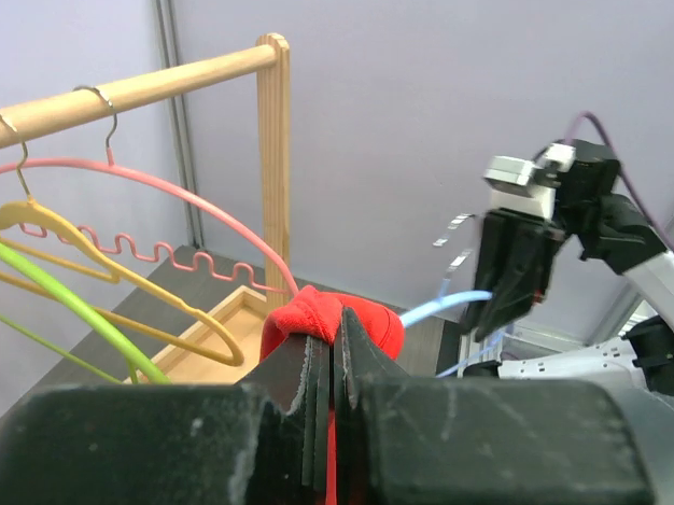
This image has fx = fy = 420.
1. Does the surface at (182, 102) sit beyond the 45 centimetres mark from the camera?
yes
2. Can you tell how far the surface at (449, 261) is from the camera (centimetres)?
The surface at (449, 261) sits about 94.9 centimetres away.
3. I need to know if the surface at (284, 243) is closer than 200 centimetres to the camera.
yes
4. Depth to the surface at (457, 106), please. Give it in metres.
The depth is 0.758 metres.
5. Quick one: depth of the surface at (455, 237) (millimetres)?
The depth is 904 millimetres.
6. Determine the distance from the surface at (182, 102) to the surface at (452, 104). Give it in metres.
~0.578 metres
